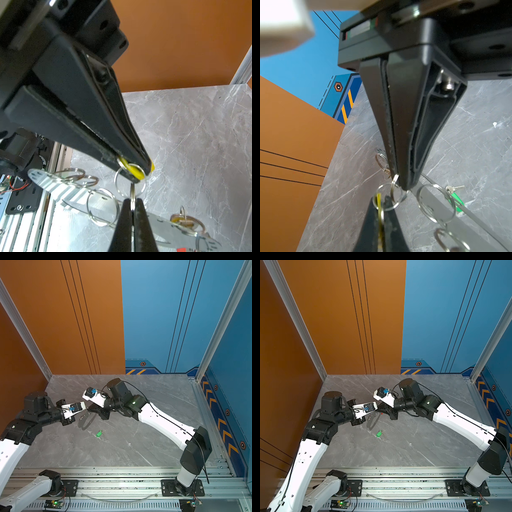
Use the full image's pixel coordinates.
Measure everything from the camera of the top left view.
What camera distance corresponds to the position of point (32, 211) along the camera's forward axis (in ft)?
1.213

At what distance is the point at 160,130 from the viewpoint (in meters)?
0.491

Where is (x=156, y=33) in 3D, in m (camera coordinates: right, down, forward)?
(0.099, -0.285, 0.476)

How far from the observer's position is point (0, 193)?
395 mm

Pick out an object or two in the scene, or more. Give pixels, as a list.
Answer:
- small silver ring (132, 194)
- grey keyring (190, 232)

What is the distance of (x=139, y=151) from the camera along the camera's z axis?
94mm

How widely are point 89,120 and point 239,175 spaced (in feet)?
1.564

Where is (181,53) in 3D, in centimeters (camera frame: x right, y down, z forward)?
(20.5, -24.9, 53.4)

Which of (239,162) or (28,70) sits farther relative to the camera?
(239,162)

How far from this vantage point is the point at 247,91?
1.914 feet

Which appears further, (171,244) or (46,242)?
(46,242)

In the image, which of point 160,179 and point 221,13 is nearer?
point 160,179

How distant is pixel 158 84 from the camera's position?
0.631 meters

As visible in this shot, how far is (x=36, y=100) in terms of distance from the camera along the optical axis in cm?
7.1

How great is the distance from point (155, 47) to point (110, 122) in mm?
516

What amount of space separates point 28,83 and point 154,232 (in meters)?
0.118

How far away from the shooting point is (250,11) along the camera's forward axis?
1.454 ft

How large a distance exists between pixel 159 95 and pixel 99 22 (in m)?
0.528
